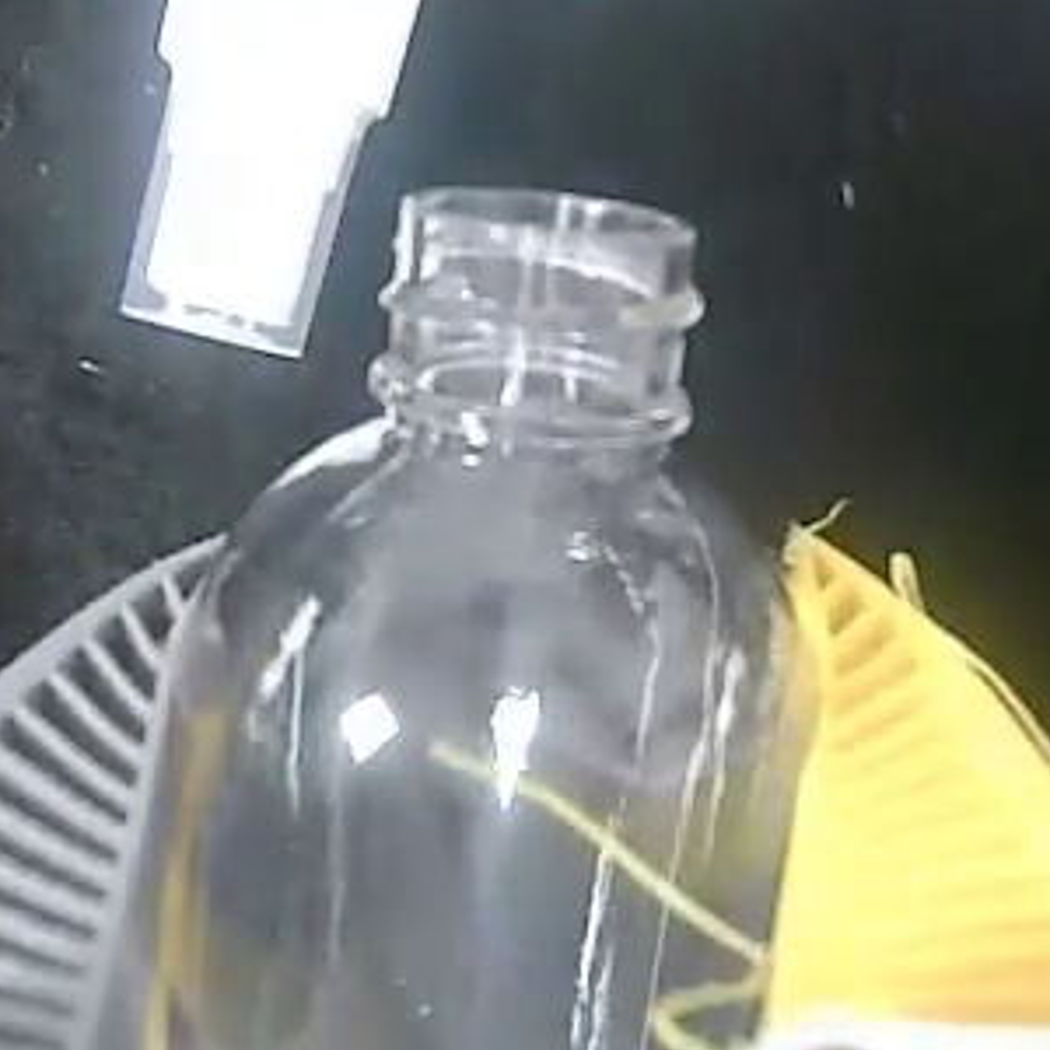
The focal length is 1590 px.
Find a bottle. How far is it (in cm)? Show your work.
Location: (491, 694)
Edge pixels: (174, 676), (795, 759)
Apparent span = √((795 − 174)² + (759 − 676)²) = 627 px
True span ≈ 4.1 cm
Depth = focal length × true span / apparent span = 1590 × 4.1 / 627 = 10.4 cm
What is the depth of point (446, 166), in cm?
16.9
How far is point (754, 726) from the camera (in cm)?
10.2
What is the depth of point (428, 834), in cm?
9.7
